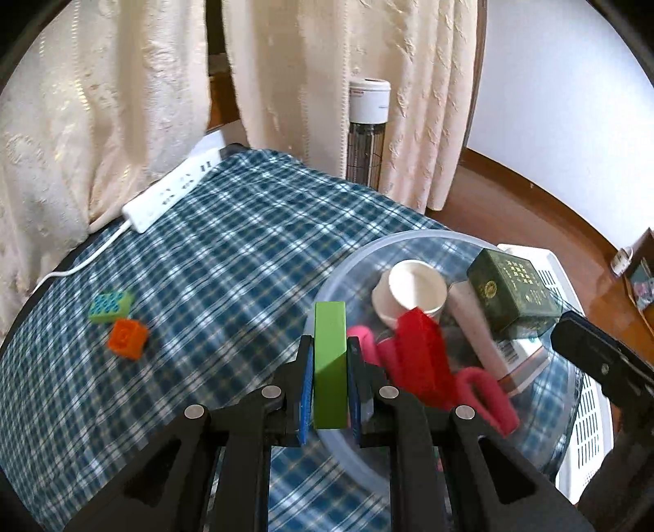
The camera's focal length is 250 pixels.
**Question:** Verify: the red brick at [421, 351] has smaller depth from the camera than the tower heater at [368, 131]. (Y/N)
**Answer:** Y.

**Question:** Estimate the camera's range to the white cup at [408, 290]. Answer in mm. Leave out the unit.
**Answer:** 189

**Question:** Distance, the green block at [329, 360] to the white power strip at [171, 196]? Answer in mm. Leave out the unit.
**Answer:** 350

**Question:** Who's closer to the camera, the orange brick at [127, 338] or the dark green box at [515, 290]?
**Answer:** dark green box

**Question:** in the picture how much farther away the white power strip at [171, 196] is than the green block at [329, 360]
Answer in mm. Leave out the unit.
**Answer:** 204

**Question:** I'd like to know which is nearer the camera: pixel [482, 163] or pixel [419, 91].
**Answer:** pixel [419, 91]

